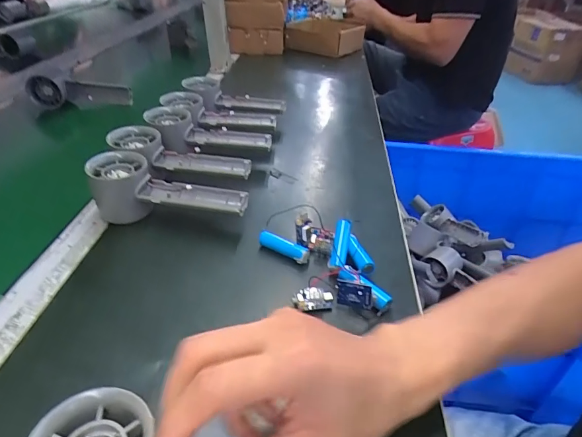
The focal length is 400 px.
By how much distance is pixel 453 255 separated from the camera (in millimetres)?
690

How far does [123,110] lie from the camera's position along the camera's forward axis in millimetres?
688

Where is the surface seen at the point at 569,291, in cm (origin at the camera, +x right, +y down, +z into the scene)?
(20.5, 5.4, 29.2)

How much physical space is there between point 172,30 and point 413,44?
0.633 meters

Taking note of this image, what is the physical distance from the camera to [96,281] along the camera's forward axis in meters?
0.349

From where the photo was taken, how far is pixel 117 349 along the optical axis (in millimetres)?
307

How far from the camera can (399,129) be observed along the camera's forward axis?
125.4 cm

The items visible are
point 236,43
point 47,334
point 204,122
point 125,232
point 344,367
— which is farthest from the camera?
point 236,43

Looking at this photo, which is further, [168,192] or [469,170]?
[469,170]

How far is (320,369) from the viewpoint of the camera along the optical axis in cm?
17.9

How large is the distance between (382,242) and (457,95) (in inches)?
36.82

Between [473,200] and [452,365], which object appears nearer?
[452,365]

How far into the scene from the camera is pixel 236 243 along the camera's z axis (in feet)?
1.380

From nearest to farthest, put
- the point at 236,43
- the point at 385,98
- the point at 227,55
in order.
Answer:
the point at 227,55
the point at 236,43
the point at 385,98

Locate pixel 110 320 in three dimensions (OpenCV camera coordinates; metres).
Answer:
(-0.146, 0.083, 0.322)

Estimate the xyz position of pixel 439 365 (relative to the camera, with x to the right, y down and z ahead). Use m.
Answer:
(0.087, 0.086, 0.232)

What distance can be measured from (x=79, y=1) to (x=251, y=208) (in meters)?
1.476

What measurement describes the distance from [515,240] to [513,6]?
653mm

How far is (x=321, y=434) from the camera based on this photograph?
184mm

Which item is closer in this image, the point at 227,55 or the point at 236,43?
the point at 227,55

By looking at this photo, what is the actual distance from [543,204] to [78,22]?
1689 mm

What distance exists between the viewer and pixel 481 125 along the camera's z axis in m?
1.290

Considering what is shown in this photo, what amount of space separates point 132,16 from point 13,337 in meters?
1.545
